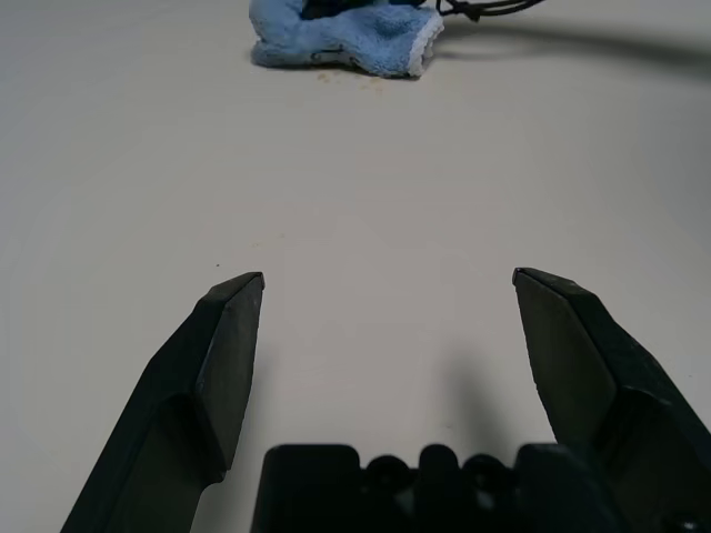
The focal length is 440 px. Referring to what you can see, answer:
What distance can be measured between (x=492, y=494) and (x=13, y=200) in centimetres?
31.6

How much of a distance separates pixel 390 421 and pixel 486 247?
0.106 metres

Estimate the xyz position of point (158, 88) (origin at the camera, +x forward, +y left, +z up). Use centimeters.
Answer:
(37.1, 16.9, 15.6)

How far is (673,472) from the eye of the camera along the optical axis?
0.066m

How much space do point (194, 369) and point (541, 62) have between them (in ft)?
1.332

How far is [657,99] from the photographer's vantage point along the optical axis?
324mm

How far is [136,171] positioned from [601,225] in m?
0.281

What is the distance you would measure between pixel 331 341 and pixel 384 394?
0.033m

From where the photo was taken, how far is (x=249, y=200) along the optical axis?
258 mm

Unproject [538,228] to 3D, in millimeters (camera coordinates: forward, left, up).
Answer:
(232, -96, 22)

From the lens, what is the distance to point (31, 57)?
0.431m

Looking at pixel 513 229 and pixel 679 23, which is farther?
pixel 679 23

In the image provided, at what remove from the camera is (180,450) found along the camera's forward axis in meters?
0.079

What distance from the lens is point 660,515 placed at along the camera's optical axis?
2.68 inches

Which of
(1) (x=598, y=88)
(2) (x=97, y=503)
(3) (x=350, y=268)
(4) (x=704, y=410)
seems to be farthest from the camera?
(1) (x=598, y=88)

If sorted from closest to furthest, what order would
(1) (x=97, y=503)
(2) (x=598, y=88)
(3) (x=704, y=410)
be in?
1. (1) (x=97, y=503)
2. (3) (x=704, y=410)
3. (2) (x=598, y=88)

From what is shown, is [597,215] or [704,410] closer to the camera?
[704,410]

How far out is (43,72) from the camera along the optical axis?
403 millimetres

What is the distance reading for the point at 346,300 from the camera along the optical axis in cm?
20.2

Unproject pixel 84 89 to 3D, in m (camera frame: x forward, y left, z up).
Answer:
(0.376, 0.235, 0.157)

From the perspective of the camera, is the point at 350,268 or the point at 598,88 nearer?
the point at 350,268

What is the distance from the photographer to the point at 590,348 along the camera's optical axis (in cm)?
8.2

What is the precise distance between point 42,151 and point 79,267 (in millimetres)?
139
